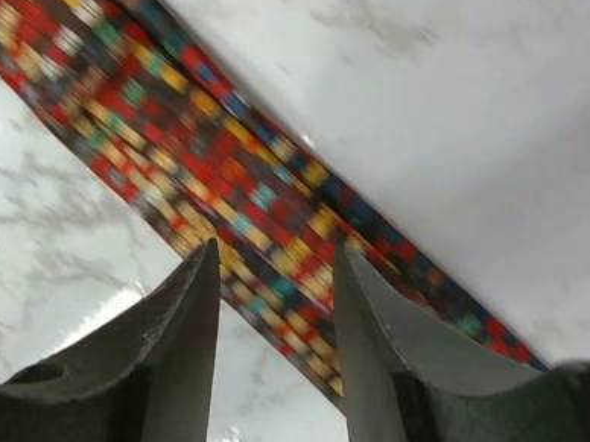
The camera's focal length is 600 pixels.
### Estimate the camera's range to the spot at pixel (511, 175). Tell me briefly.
Maybe 19.7 cm.

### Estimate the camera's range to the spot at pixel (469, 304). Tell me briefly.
Maybe 21.6 cm.

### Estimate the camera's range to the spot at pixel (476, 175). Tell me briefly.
Maybe 20.0 cm.

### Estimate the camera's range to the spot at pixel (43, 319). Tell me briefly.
Maybe 26.6 cm.

